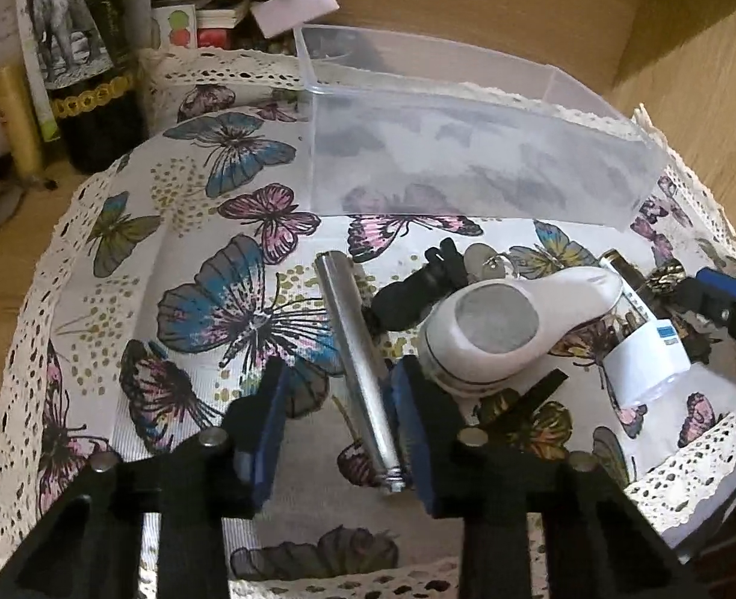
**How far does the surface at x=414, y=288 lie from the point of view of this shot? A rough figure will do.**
about 16 centimeters

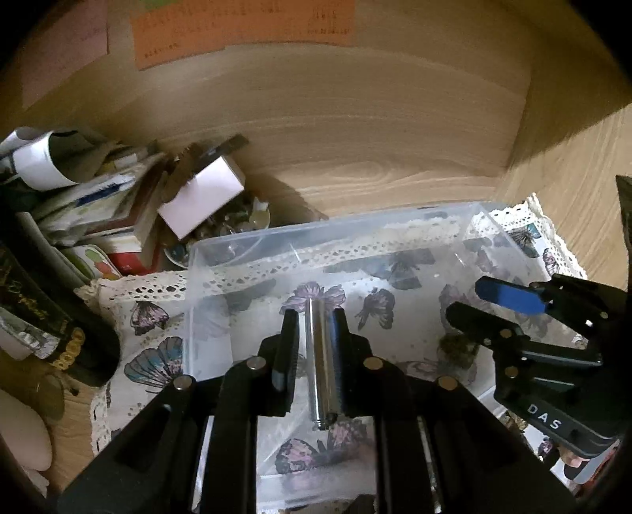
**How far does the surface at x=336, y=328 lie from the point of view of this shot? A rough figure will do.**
about 10 centimeters

